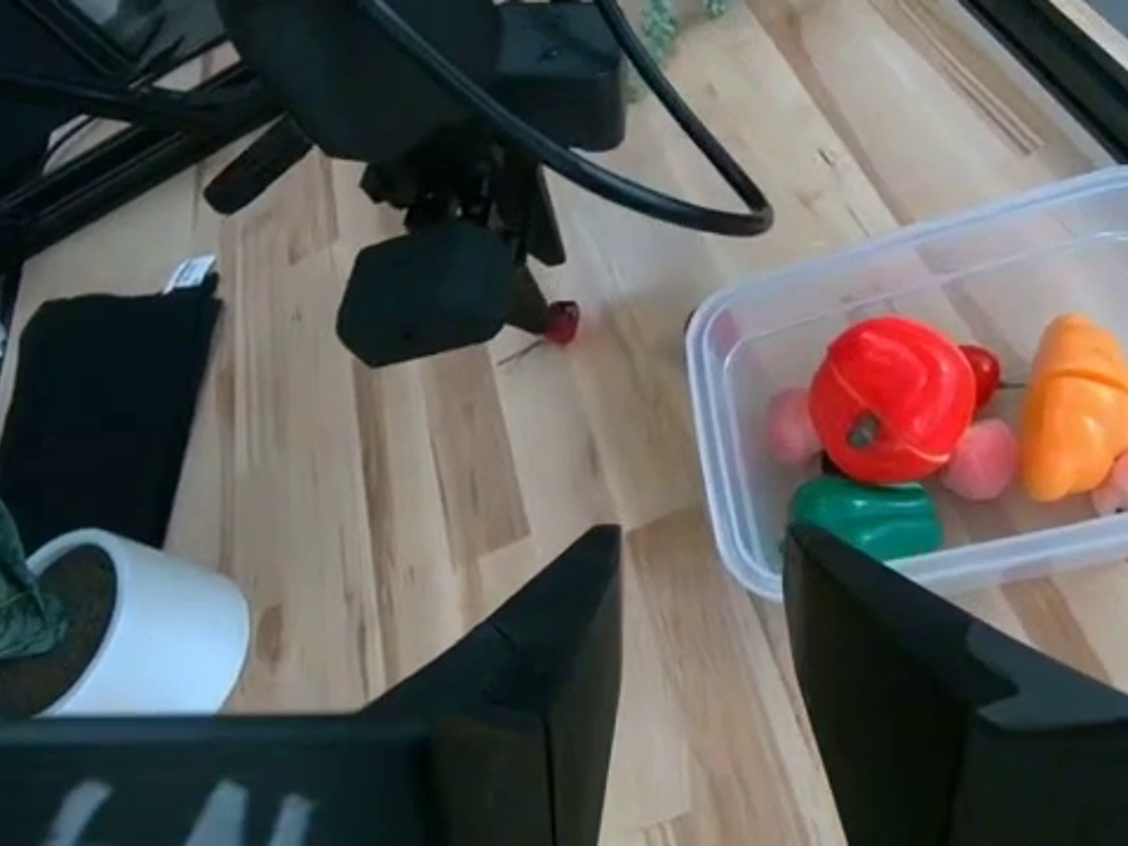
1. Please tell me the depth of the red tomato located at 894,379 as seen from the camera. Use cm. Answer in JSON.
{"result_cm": 26.3}
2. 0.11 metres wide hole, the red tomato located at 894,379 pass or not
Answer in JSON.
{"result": true}
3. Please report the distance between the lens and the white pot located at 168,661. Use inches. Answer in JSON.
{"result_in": 14.0}
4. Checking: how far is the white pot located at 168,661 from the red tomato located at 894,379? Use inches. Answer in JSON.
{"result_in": 13.7}
